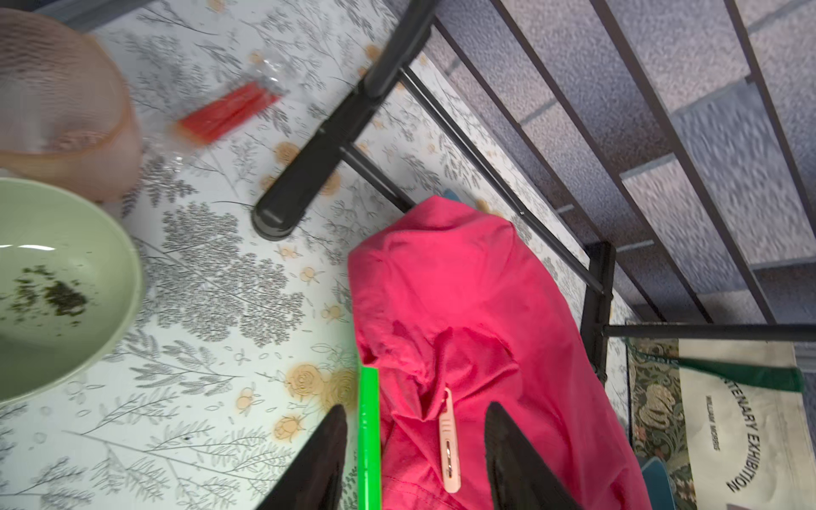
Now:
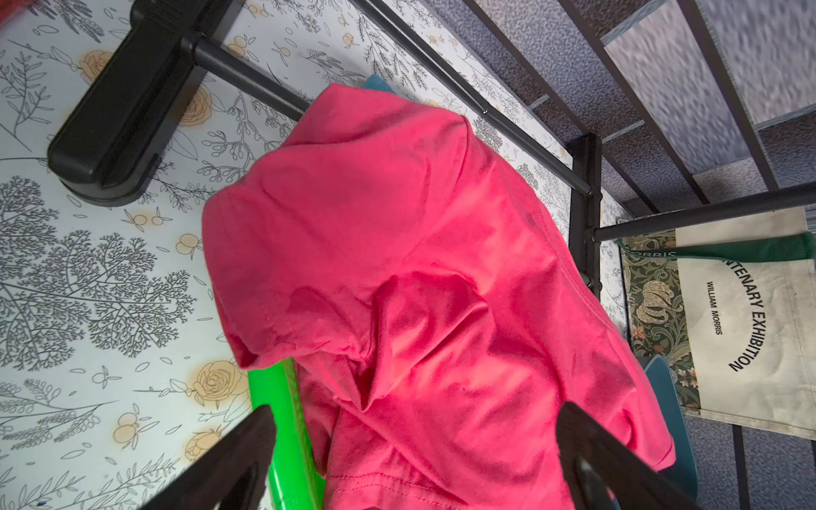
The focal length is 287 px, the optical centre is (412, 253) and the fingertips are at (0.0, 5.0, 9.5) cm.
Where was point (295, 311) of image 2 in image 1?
[396, 335]
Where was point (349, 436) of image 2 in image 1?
[399, 448]
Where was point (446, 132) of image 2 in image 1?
[499, 232]
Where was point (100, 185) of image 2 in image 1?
[279, 229]
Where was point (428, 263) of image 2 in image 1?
[477, 323]
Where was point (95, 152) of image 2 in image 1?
[284, 210]
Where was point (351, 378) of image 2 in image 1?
[416, 395]
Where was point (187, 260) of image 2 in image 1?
[305, 285]
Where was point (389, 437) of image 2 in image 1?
[429, 456]
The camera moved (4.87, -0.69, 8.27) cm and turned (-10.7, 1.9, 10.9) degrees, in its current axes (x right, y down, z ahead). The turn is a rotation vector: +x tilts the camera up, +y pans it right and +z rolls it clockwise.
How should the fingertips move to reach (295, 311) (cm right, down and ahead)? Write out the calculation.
Same point in image 1: (396, 335)
Lens distortion: small
Without the rotation = (396, 335) rotated by (10.7, -1.9, -10.9) degrees = (397, 282)
Shift in x = 397 - 295 = 102 px
Pixels from centre = 397 - 412 = -15 px
Depth = (focal length * move right - pixels from centre * move ahead) / shift = (287 * 4.87 - (-15) * 8.27) / 102 = (1397.69 - (-124.05)) / 102 = 1521.74 / 102 = 14.9 cm
Right of the camera: about -6.1 cm
Down from the camera: about 2.8 cm
Offset = (right, down, depth) - fingertips = (-6.1, 2.8, 14.9) - (0.0, 5.0, 9.5) = (-6.1, -2.2, 5.4) cm
Is that point where the fingertips would close? no
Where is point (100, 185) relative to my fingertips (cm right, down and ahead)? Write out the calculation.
Same point in image 1: (279, 229)
Lens distortion: small
Without the rotation = (279, 229) rotated by (10.7, -1.9, -10.9) degrees = (256, 201)
Shift in x = 256 - 100 = 156 px
Pixels from centre = 256 - 412 = -156 px
Depth = (focal length * move right - pixels from centre * move ahead) / shift = (287 * 4.87 - (-156) * 8.27) / 156 = (1397.69 - (-1290.12)) / 156 = 2687.81 / 156 = 17.2 cm
Right of the camera: about -18.8 cm
Down from the camera: about -3.8 cm
Offset = (right, down, depth) - fingertips = (-18.8, -3.8, 17.2) - (0.0, 5.0, 9.5) = (-18.8, -8.8, 7.7) cm
Is that point where the fingertips would close? no
